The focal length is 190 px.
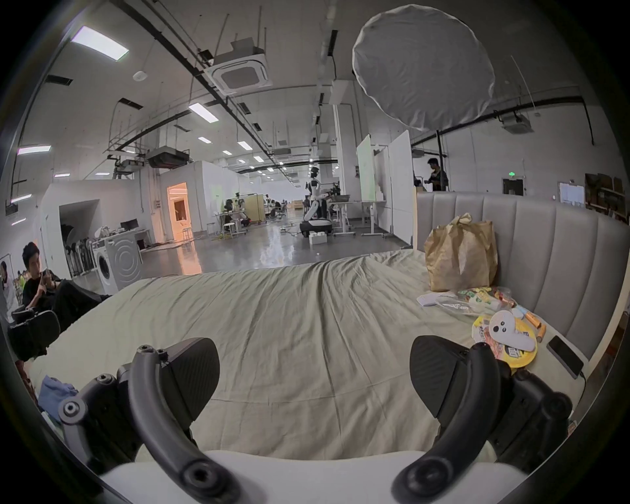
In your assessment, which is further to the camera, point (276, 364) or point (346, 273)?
point (346, 273)

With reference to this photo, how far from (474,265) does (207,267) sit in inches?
134.59

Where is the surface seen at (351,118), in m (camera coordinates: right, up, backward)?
(1.178, 4.351, -4.988)

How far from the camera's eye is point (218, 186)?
21.136ft

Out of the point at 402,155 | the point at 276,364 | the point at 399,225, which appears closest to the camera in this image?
the point at 276,364

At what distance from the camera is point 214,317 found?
21.80 inches

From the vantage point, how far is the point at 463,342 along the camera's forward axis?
0.329 metres

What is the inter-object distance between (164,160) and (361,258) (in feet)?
23.631

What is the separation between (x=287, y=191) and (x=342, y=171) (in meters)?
2.424

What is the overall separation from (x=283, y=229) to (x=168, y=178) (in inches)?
209.00

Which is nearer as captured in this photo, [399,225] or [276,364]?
[276,364]

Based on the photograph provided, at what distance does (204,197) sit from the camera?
5768mm

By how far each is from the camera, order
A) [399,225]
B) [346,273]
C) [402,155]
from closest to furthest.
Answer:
1. [346,273]
2. [402,155]
3. [399,225]

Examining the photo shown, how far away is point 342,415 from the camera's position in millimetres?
237

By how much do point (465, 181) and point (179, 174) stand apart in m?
10.849

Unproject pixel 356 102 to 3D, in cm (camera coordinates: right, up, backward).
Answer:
(137.8, 497.0, -480.1)

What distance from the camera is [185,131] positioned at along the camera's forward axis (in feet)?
15.914

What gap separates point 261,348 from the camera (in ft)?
1.374

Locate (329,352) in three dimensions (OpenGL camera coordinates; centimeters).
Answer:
(3.3, -23.5, -39.8)

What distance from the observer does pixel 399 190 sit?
9.260 feet

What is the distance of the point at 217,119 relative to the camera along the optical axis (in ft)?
12.115

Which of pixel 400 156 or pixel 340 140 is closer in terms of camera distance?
pixel 400 156

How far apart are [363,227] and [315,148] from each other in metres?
4.264
